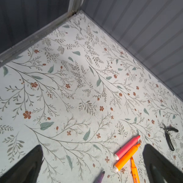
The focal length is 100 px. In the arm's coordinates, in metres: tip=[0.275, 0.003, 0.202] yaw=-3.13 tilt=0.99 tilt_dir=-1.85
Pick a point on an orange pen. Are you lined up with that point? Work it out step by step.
Orange pen: at (127, 157)
Spot straight below the gripper: (60, 148)
Offset right in the image ≈ 0.191 m
Offset up in the image ≈ -0.024 m
Image right, in the arm's axes = (cos(yaw), sin(yaw)) = (cos(-3.13), sin(-3.13)) = (-1.000, -0.012)
Image up, in the arm's axes = (-sin(yaw), cos(yaw)) = (0.012, -1.000)
Move = offset right × image right + offset up × image up = 0.191 × (-1.000, -0.012) + (-0.024) × (0.012, -1.000) = (-0.191, 0.022) m
Target = tip + move = (0.275, 0.003) + (-0.191, 0.022) = (0.084, 0.025) m
Length of the move = √((-0.191)² + 0.022²) = 0.192 m
Lined up (within 0.02 m)? 0.192 ≥ 0.02, so no
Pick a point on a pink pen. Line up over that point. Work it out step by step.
Pink pen: at (127, 147)
Spot straight below the gripper: (60, 148)
Offset right in the image ≈ 0.198 m
Offset up in the image ≈ 0.000 m
Image right, in the arm's axes = (cos(yaw), sin(yaw)) = (cos(-3.13), sin(-3.13)) = (-1.000, -0.012)
Image up, in the arm's axes = (-sin(yaw), cos(yaw)) = (0.012, -1.000)
Move = offset right × image right + offset up × image up = 0.198 × (-1.000, -0.012) + 0.000 × (0.012, -1.000) = (-0.198, -0.002) m
Target = tip + move = (0.275, 0.003) + (-0.198, -0.002) = (0.077, 0.001) m
Length of the move = √((-0.198)² + (-0.002)²) = 0.198 m
Lined up to begin with (within 0.02 m)? 0.198 ≥ 0.02, so no
